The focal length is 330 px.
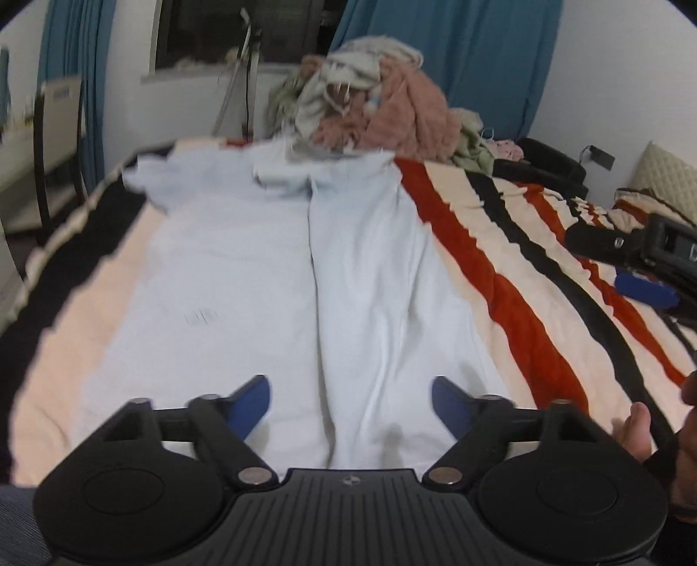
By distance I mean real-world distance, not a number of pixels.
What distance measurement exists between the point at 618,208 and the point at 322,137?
4.535 feet

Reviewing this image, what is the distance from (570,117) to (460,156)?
3.210 feet

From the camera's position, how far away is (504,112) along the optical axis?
1.683 meters

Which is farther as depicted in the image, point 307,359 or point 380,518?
point 307,359

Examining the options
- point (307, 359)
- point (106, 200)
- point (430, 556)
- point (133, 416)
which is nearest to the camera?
point (430, 556)

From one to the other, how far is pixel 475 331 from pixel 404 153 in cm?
102.3

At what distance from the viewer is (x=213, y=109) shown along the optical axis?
1.422 m

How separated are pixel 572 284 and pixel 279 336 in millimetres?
535

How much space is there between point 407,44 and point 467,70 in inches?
16.05

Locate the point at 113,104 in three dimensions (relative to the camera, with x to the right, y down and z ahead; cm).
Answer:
(-133.5, -110.7, 119.8)

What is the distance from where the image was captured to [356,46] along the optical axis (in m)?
1.223

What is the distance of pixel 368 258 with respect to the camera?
411 mm

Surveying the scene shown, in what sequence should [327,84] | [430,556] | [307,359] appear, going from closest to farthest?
[430,556], [307,359], [327,84]

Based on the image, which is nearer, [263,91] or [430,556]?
[430,556]

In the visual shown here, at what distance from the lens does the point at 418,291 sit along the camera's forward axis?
0.382 m

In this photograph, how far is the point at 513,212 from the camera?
72.5 centimetres

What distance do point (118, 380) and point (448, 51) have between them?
2077 millimetres

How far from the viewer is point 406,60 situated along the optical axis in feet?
3.767

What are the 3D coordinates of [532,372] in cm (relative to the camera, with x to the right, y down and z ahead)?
(21.6, 8.4, 33.6)

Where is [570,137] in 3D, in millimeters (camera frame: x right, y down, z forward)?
(1367, -1013, 1475)

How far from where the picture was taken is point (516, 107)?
1.659 meters

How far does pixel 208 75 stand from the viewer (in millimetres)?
1298

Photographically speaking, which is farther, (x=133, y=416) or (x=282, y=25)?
(x=282, y=25)
